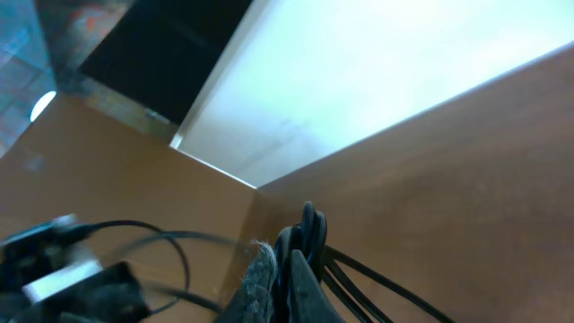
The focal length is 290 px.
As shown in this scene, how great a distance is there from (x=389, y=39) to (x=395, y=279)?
0.40 meters

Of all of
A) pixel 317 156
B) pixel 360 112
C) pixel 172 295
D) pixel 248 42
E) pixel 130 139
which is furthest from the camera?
pixel 130 139

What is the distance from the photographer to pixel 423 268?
0.44 metres

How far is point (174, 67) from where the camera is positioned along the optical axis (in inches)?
42.64

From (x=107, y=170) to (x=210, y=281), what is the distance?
52.7 cm

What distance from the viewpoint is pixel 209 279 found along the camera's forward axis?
1.05 metres

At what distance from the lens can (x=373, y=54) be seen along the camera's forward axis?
517 millimetres

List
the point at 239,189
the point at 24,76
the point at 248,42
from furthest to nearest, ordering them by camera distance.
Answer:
1. the point at 24,76
2. the point at 239,189
3. the point at 248,42

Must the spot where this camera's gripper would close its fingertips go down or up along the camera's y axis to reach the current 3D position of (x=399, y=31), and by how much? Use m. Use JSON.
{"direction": "up", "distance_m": 0.242}

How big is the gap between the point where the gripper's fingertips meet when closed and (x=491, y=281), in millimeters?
384

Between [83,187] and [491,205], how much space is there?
3.527ft

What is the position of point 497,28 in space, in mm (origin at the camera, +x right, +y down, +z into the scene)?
(310, -192, 420)

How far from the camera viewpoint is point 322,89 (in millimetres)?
628

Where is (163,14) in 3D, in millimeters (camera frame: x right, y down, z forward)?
(-442, -532, 1056)

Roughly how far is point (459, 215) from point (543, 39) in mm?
281

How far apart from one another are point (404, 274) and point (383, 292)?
0.05m

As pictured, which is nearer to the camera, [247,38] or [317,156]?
[247,38]

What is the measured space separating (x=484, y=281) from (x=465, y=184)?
144 millimetres

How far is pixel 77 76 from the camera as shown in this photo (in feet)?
3.40

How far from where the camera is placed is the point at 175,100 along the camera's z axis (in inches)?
43.59

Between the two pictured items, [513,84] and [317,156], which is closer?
[513,84]

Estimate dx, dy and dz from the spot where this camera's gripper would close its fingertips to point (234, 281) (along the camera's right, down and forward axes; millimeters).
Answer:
(-172, 380, 901)

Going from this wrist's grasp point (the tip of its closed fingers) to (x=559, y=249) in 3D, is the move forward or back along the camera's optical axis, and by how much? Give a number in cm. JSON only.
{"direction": "forward", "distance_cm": 22.3}

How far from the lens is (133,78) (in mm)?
1072

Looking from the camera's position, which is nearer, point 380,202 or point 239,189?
point 380,202

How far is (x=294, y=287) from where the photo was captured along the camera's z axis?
68 mm

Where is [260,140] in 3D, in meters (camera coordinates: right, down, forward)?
(-0.074, -0.061, 0.891)
